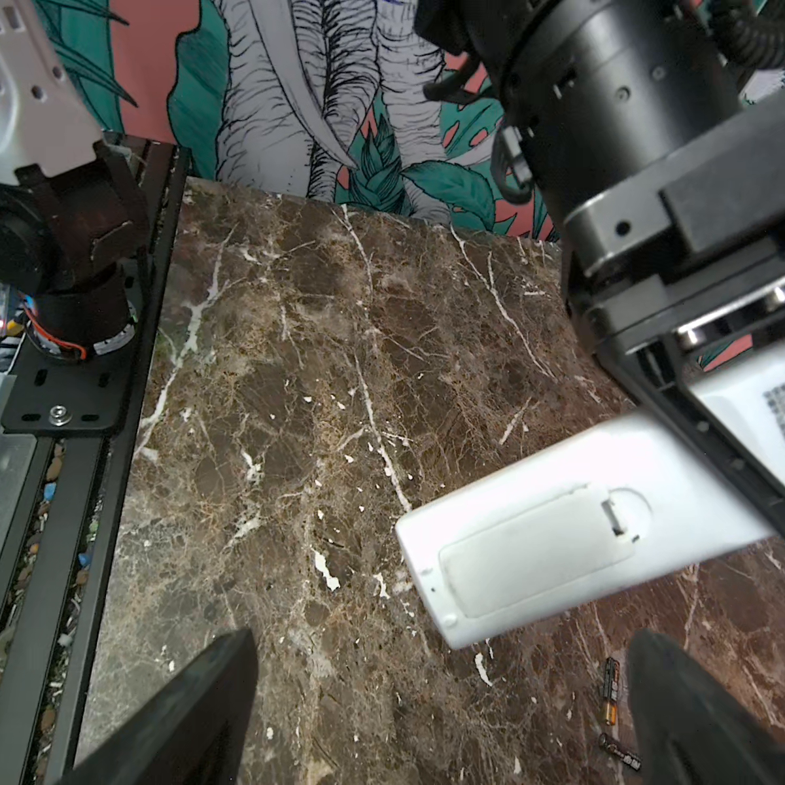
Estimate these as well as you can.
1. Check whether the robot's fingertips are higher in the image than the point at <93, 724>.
Yes.
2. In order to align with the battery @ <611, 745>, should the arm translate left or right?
Right.
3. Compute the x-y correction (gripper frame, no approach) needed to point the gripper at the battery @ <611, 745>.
13.0cm right / 26.6cm down.
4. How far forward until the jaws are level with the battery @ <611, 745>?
About 12.1cm.
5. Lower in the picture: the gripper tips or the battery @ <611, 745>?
The battery @ <611, 745>.
